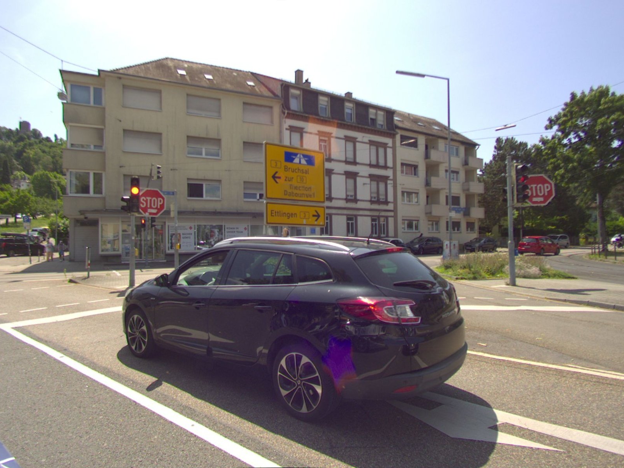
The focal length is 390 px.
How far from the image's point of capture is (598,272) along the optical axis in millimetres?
18183

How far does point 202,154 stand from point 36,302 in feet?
81.9

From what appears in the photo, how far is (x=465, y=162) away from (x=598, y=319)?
43.4m

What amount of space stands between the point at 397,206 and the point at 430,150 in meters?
9.24

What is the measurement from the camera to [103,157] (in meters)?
25.2

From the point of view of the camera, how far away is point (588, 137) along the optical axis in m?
33.0

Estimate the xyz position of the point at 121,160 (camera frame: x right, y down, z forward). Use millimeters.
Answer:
(-12695, -4814, 25103)

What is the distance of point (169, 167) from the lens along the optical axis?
2654 cm

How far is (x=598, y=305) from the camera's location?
8.48 m

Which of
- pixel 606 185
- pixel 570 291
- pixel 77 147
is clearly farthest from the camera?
pixel 606 185

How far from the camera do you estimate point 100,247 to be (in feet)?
78.7

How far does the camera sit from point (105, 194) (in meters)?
24.6

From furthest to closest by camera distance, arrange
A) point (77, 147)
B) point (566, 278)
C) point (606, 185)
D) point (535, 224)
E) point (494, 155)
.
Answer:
point (535, 224) → point (494, 155) → point (606, 185) → point (77, 147) → point (566, 278)

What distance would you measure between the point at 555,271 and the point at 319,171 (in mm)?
10239

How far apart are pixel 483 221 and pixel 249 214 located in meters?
39.5

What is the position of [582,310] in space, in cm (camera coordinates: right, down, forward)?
(535, 147, 816)

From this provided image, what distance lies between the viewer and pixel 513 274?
38.2ft

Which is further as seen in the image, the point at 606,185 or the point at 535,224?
the point at 535,224

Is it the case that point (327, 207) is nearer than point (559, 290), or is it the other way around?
point (327, 207)

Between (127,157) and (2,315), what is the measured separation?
20.1 m

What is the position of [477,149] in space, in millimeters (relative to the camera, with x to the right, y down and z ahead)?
(19171, -9588, 46770)

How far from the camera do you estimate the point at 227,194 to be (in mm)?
28448
